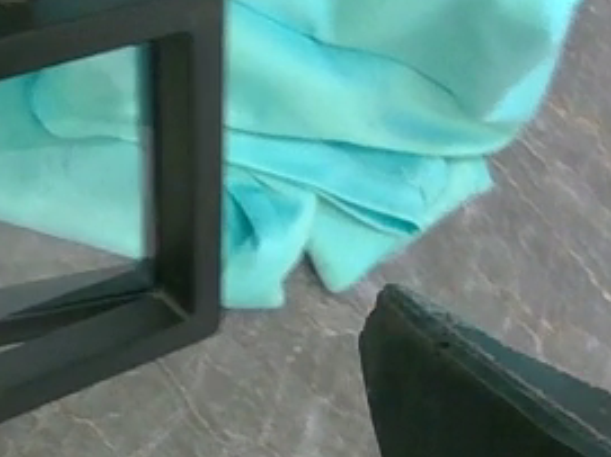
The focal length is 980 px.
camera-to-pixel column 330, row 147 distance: 0.31 m
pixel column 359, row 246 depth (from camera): 0.32 m
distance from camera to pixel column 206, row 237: 0.17 m
